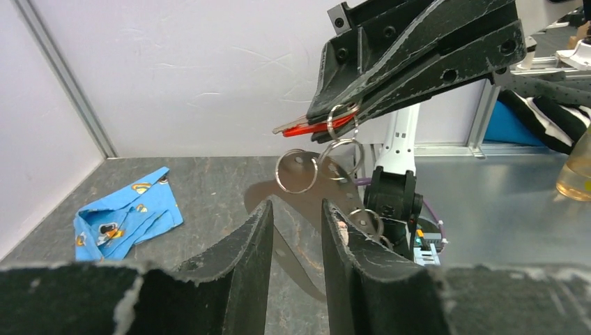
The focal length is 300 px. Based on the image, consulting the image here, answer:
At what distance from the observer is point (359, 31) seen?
176 mm

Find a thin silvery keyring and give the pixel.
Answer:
[341, 122]

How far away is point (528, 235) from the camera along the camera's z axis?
0.538 meters

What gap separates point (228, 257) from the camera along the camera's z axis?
8.0 centimetres

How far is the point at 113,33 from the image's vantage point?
0.686 m

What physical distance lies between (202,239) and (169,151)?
0.386 metres

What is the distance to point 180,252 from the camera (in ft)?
1.886

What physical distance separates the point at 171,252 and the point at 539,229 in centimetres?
68.8

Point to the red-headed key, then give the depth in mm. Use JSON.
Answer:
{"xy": [311, 128], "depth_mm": 145}

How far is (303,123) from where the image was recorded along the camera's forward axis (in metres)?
0.154

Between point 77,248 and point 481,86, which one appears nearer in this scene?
point 77,248

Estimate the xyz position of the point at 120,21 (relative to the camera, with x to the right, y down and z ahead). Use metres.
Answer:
(-0.403, -0.330, 0.669)

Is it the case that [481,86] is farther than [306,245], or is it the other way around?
[481,86]

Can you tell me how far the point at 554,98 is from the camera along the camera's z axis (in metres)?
0.681

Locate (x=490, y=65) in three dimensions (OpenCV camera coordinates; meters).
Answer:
(0.102, -0.055, 0.160)

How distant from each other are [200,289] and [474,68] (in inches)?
6.85

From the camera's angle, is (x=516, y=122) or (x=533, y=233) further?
(x=516, y=122)

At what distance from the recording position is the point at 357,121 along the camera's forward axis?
14.3cm

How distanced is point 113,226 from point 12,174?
255 millimetres
